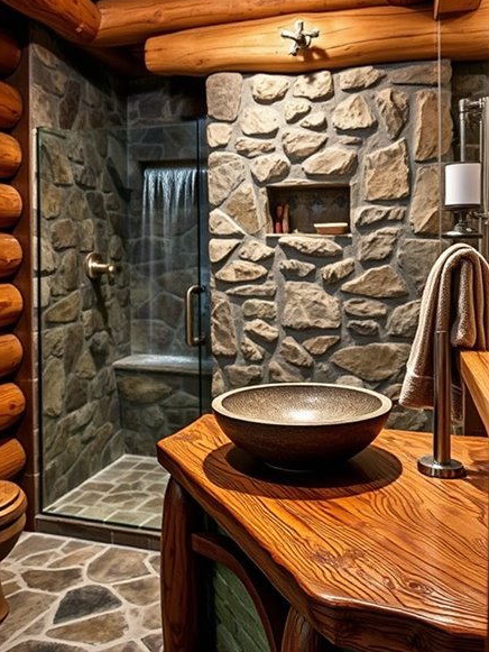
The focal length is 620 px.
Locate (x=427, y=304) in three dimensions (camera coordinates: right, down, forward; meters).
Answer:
(0.46, -0.05, 1.58)

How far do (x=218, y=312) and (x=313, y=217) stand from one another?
0.73 m

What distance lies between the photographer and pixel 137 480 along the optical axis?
3.72 meters

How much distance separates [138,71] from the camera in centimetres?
414

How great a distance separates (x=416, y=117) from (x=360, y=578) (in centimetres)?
246

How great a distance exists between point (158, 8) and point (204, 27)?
0.26 meters

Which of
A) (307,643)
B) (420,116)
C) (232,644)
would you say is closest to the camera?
(307,643)

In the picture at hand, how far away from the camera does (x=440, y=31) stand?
285cm

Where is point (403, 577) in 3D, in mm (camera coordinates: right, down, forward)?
(269, 425, 1087)

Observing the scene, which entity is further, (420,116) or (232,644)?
(420,116)

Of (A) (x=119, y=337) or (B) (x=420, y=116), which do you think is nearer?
(B) (x=420, y=116)

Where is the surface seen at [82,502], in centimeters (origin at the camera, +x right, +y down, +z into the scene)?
(-88, 95, 344)

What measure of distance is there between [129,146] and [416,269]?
2052 mm

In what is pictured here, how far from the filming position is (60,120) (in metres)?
3.39

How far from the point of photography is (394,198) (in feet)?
9.97

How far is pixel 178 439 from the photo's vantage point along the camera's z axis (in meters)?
1.86

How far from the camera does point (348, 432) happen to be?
4.66 ft

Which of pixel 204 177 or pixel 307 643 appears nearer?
pixel 307 643

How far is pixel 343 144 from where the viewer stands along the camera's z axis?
3.09 meters

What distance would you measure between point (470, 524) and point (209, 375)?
219cm

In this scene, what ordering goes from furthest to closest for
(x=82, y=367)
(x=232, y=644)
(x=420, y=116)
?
(x=82, y=367)
(x=420, y=116)
(x=232, y=644)

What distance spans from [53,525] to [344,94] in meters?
2.63

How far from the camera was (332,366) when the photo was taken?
127 inches
